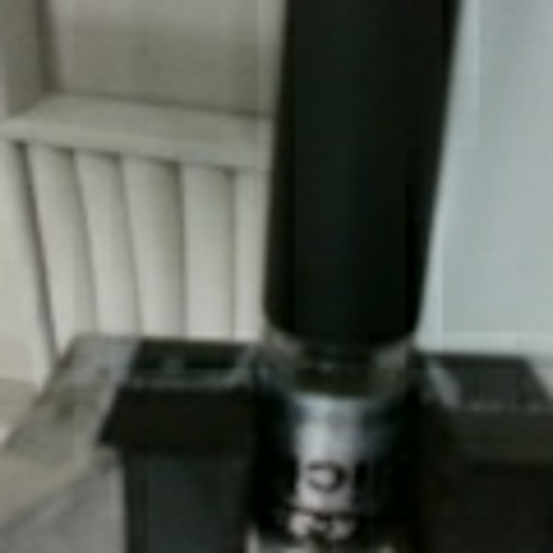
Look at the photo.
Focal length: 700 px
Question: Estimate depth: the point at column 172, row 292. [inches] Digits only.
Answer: 5.8

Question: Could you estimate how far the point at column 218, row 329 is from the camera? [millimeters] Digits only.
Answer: 151

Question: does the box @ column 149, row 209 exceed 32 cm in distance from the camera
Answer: no

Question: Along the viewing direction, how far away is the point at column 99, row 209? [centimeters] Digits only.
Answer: 14.0

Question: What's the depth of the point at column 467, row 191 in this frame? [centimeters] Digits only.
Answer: 13.4

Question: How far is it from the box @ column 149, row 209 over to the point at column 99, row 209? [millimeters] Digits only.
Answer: 11

